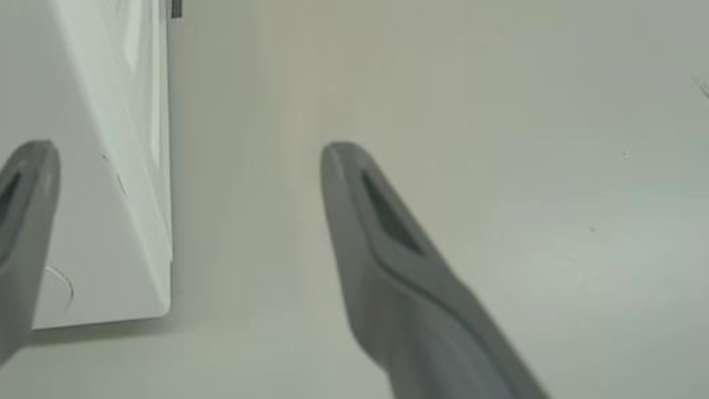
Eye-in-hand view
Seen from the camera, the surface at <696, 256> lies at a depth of 527 millimetres.
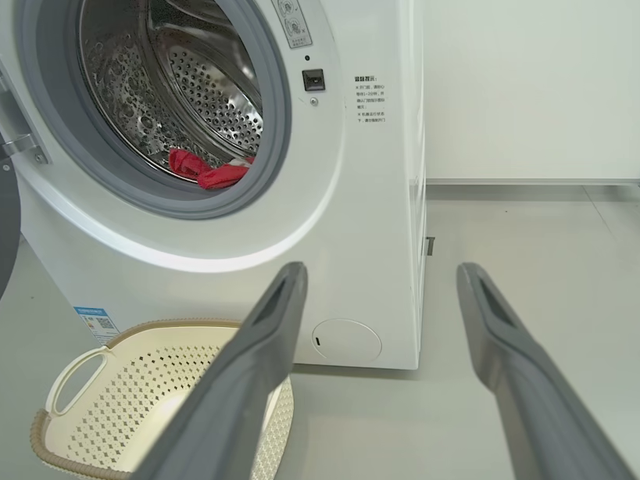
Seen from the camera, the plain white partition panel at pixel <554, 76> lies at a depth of 781 millimetres.
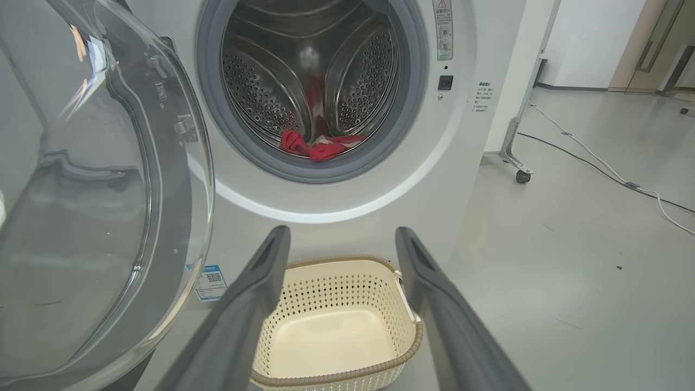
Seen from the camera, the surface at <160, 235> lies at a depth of 269 millimetres.
